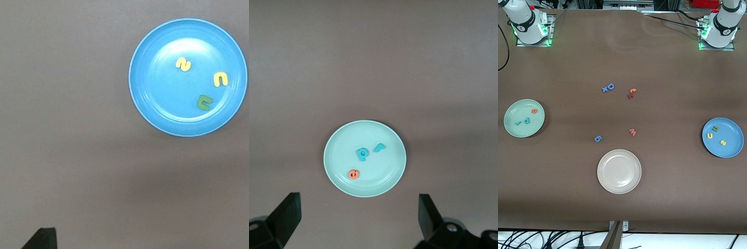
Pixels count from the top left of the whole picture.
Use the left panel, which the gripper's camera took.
### how about the spot at (243, 169), is it farther than 33 centimeters from the camera
(A) No
(B) Yes
(B) Yes

### Less than 24 centimeters between the lens and the blue plate near (159, 96)?
(A) No
(B) Yes
(A) No

### the depth at the spot at (119, 180)?
(A) 62.3 centimeters
(B) 39.2 centimeters
(A) 62.3 centimeters

### What's the straight distance from the spot at (243, 169) over to the blue plate near (159, 96)?
(A) 95.6 centimeters
(B) 43.9 centimeters
(C) 20.1 centimeters
(D) 9.2 centimeters
(C) 20.1 centimeters

### Measure the spot at (166, 131) to the spot at (41, 246), straight line.
(A) 43.9 centimeters
(B) 4.6 centimeters
(C) 20.8 centimeters
(D) 9.8 centimeters
(A) 43.9 centimeters

